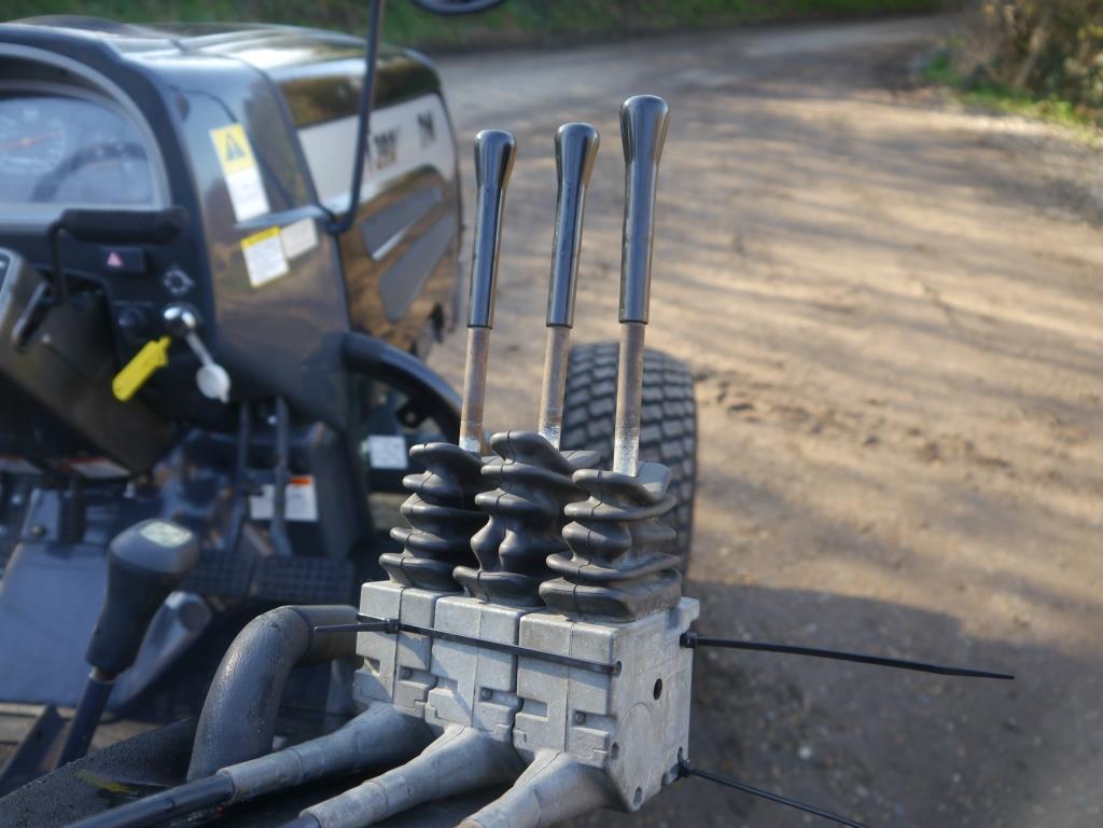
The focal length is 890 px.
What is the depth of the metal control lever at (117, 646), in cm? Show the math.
Edges: (192, 530), (56, 764)
True size ≈ 17.3 cm
Size in pixels = √((192 − 56)² + (764 − 530)²) = 271 px
Distance from the camera = focal length × true size ÷ size in pixels = 890 × 17.3 ÷ 271 = 56.8 cm
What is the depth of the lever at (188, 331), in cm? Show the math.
Edges: (171, 305), (225, 403)
True size ≈ 11.5 cm
Size in pixels = √((225 − 171)² + (403 − 305)²) = 112 px
Distance from the camera = focal length × true size ÷ size in pixels = 890 × 11.5 ÷ 112 = 91.4 cm
